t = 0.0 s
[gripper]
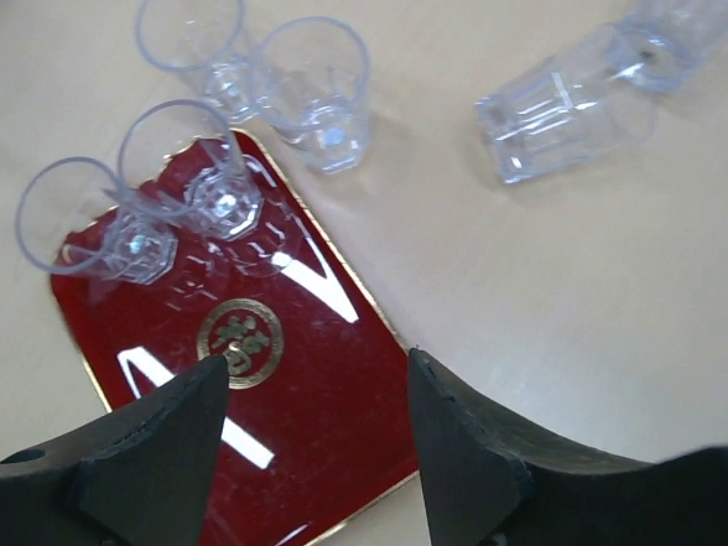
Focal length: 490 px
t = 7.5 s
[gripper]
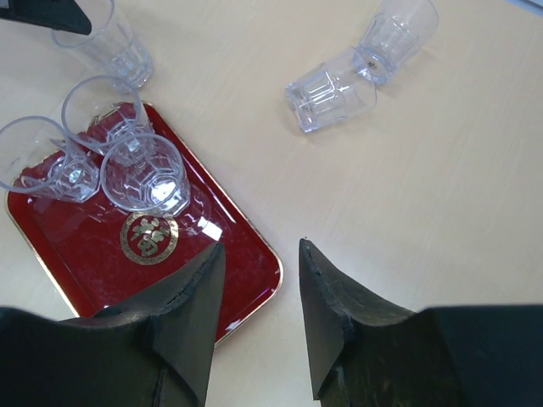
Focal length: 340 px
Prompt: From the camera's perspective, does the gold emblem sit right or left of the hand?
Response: left

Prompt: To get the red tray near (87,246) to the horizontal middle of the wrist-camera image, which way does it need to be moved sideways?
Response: right

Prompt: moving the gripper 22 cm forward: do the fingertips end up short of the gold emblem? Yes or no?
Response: no

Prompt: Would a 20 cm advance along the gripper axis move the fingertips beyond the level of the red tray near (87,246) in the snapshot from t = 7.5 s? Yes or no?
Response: yes

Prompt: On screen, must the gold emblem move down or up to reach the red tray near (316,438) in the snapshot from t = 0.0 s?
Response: down

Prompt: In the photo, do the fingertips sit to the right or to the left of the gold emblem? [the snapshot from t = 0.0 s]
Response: right

